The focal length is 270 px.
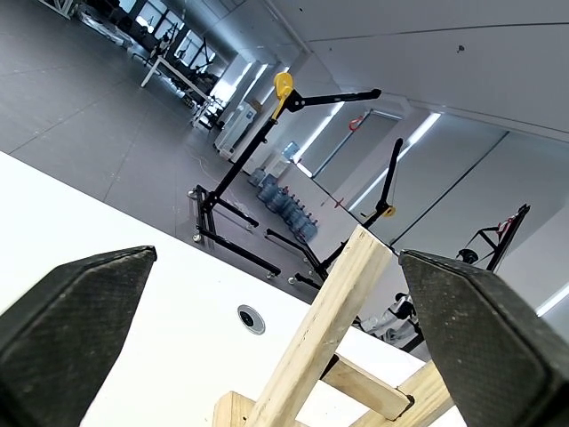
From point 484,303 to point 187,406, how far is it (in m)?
0.275

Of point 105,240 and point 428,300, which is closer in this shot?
point 428,300

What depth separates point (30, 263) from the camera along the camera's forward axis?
25.8cm

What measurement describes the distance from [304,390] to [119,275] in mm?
142

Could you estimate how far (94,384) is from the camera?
0.068m

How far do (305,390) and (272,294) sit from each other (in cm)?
39.0

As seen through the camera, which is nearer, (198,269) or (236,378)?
(236,378)

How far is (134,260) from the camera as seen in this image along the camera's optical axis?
86 mm

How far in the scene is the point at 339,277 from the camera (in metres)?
0.167

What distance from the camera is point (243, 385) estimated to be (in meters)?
0.323

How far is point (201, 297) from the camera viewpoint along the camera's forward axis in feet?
1.299

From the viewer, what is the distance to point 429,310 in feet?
0.264

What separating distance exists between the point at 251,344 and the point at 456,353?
0.362 m

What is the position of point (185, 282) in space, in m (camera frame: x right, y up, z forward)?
(-0.145, -0.072, 0.396)

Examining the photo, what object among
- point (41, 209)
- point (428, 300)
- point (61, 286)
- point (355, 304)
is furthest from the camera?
point (41, 209)

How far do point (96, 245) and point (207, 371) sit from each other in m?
0.203

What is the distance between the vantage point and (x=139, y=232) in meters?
0.410

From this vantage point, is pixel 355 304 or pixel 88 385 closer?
pixel 88 385

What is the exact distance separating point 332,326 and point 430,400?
123 mm

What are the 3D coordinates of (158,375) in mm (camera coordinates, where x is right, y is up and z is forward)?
(-119, -135, 257)

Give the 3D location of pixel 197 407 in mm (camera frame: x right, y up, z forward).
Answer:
(-82, -166, 258)

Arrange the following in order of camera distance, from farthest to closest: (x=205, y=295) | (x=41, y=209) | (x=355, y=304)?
1. (x=205, y=295)
2. (x=41, y=209)
3. (x=355, y=304)

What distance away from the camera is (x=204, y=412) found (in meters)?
0.259
